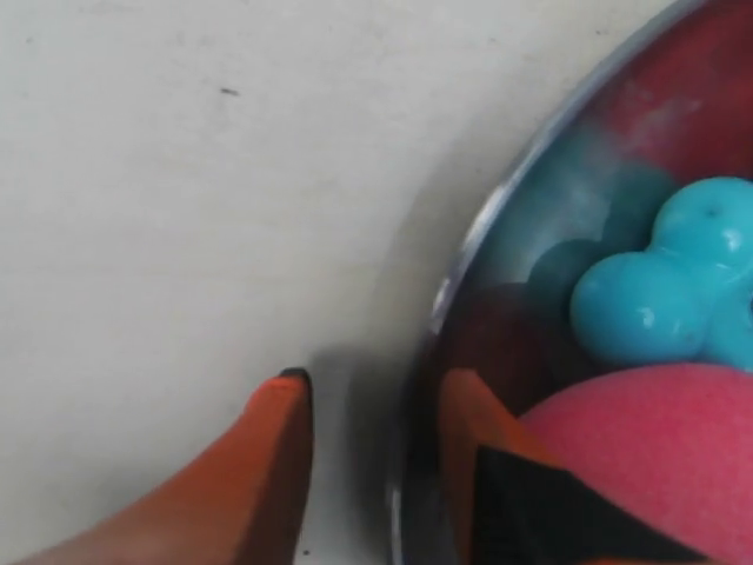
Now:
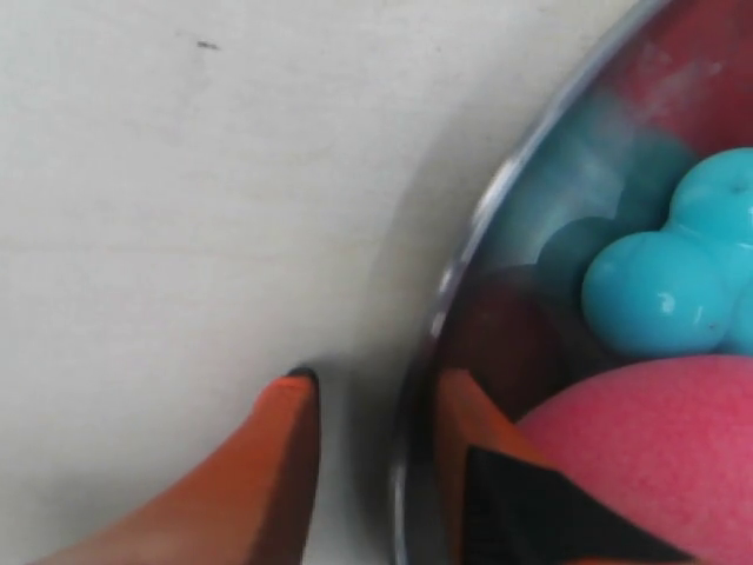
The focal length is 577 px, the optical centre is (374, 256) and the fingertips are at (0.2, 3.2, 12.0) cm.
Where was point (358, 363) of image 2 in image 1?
[356, 374]
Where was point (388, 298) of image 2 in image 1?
[385, 314]
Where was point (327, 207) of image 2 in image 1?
[331, 233]
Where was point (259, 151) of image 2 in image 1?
[270, 183]
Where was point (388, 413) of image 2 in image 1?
[386, 418]
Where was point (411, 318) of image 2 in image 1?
[407, 336]
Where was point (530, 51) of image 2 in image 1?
[512, 92]
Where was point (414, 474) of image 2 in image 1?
[412, 475]
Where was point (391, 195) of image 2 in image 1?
[389, 223]
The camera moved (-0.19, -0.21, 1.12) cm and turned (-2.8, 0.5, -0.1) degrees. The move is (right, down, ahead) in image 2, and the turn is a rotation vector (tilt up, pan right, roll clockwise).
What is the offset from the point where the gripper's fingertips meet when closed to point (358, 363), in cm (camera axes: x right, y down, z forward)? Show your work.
In image 1: (356, 374)
Lens distortion: small
Corrected for the turn = (356, 374) rotated by (2.8, -0.5, 0.1) degrees = (351, 345)
Shift in y = 345 - 363 = -18 px
Pixels from centre = 345 - 256 = 89 px
Depth = (focal length * move down - pixels from centre * move ahead) / shift = (577 * (-0.21) - 89 * 1.12) / (-18) = (-121.17 - 99.68) / (-18) = -220.85 / (-18) = 12.3 cm
Right of the camera = (x - centre x) * depth / focal length = (358 - 374) * 12.3 / 577 = -0.3 cm
Down from the camera = (y - centre y) * depth / focal length = (363 - 256) * 12.3 / 577 = 2.3 cm
From the fingertips = (right, down, depth) - fingertips = (-0.3, 2.3, 12.3) - (0.2, 3.2, 12.0) = (-0.5, -0.9, 0.3) cm
Between the fingers? maybe
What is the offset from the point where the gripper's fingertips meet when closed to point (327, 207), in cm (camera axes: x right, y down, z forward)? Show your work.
In image 1: (331, 233)
Lens distortion: small
Corrected for the turn = (331, 233) rotated by (2.8, -0.5, 0.1) degrees = (326, 205)
Shift in y = 205 - 207 = -2 px, too small to triangulate
Estimated depth ≈ 10.9 cm
Right of the camera = (x - centre x) * depth / focal length = (327 - 374) * 10.9 / 577 = -0.9 cm
Down from the camera = (y - centre y) * depth / focal length = (207 - 256) * 10.9 / 577 = -0.9 cm
From the fingertips = (right, down, depth) - fingertips = (-0.9, -0.9, 10.9) - (0.2, 3.2, 12.0) = (-1.1, -4.1, -1.1) cm
Between the fingers? no
